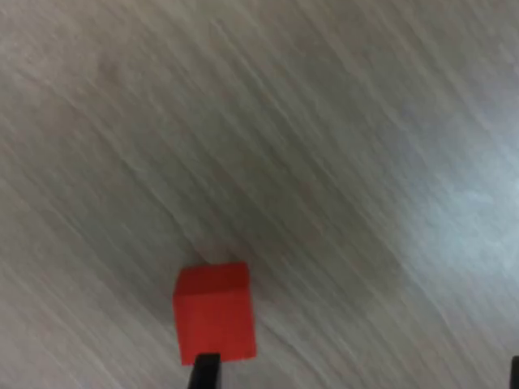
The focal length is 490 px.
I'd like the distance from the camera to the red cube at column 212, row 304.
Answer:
16 centimetres
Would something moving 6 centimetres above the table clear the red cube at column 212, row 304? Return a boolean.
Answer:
true
